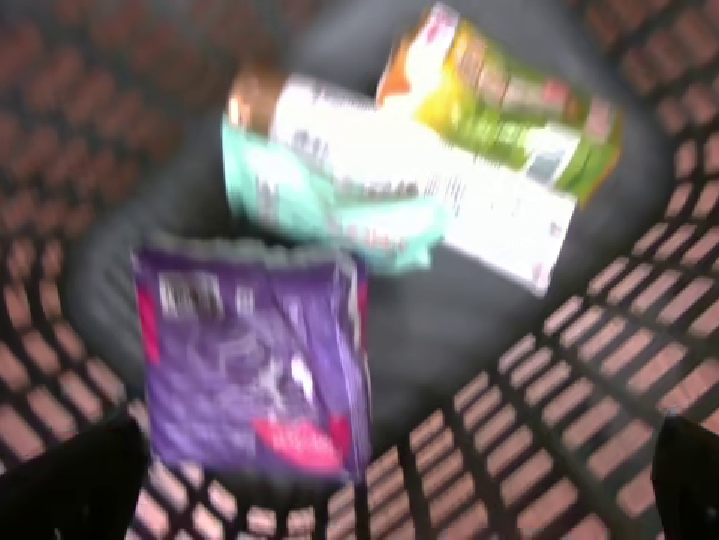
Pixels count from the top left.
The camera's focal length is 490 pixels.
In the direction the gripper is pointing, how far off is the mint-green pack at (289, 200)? 18.6 cm
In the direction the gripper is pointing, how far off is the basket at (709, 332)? 9.3 cm
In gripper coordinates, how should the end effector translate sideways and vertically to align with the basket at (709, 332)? 12.9 cm right, then 3.5 cm down
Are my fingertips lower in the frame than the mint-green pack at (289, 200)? yes
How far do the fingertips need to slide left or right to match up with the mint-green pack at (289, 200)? 5.4 cm left
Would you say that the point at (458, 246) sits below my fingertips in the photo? no
